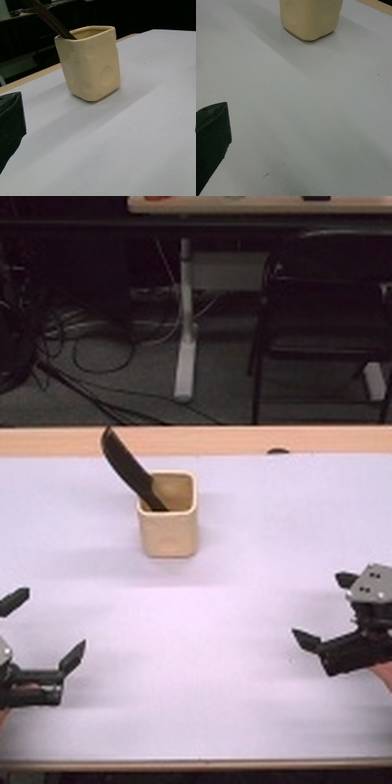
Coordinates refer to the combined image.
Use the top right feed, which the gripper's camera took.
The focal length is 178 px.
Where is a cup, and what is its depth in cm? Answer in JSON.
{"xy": [311, 15], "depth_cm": 25.6}
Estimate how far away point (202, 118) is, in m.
0.07
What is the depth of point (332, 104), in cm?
21.6
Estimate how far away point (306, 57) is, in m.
0.27
